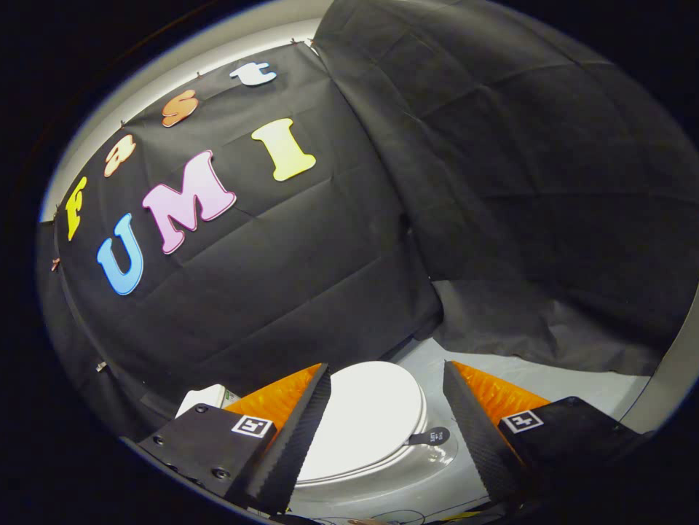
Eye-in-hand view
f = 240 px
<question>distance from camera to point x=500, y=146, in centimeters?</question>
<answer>46.1 centimeters.</answer>
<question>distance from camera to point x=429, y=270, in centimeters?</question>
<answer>102.4 centimeters.</answer>
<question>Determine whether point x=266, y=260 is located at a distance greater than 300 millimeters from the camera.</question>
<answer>Yes.</answer>
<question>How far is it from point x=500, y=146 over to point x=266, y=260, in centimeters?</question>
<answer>80.7 centimeters.</answer>
